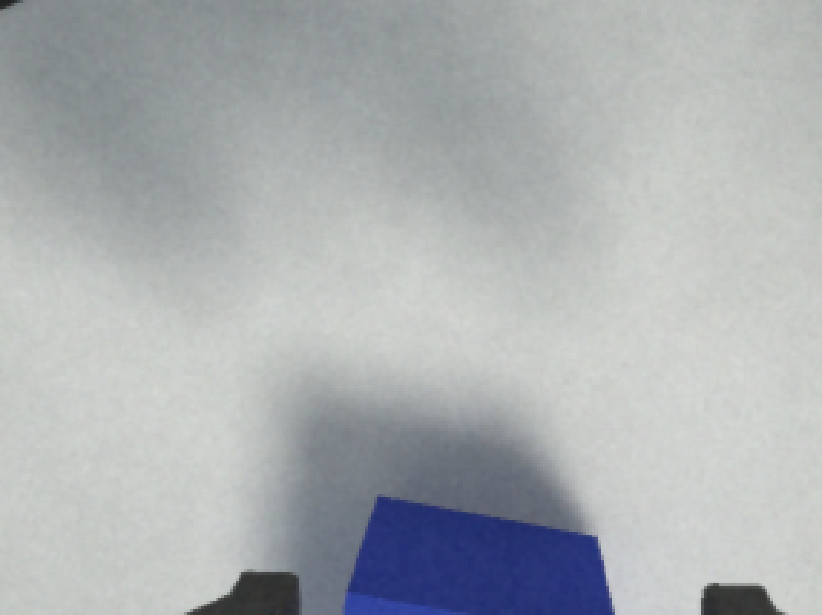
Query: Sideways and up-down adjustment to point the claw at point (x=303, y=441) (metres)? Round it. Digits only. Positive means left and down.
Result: [0.04, 0.00]
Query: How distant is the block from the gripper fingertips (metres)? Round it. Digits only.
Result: 0.03
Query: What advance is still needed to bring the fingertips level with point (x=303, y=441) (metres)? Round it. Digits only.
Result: 0.06
